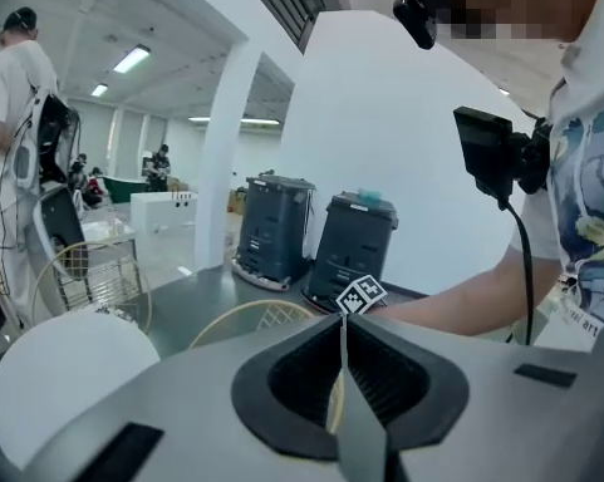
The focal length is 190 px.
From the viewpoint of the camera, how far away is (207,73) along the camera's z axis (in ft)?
8.244

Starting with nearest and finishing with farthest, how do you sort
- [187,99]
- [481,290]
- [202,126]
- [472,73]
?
[481,290] → [472,73] → [187,99] → [202,126]

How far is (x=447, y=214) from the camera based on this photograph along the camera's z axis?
1701mm

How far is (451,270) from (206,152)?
2.988m

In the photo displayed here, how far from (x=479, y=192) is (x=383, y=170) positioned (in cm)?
115.4

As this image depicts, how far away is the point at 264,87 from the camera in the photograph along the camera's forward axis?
9.932ft

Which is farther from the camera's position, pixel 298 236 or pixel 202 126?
pixel 202 126

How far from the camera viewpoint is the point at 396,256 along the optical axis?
6.791 feet

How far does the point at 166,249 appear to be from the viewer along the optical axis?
2.907 m

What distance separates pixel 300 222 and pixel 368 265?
0.795 meters

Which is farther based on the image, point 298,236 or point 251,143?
point 251,143

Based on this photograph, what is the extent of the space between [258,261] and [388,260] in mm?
1484

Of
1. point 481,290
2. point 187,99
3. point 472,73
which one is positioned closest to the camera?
point 481,290

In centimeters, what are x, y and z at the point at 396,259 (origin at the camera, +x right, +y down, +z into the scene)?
(111.4, 23.7, 207.6)

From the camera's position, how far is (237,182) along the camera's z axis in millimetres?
6136

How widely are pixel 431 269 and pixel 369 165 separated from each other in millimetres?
1463

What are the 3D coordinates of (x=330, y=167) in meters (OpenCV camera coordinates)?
(0.331, -0.891, 2.161)

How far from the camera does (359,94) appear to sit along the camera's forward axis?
1800mm

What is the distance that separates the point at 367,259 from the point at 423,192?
112.7 centimetres

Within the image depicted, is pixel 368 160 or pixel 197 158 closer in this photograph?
pixel 368 160

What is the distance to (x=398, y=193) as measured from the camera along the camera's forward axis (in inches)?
74.62

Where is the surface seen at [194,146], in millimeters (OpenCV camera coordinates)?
(-3841, -3129, 5845)

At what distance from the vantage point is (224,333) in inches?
52.03
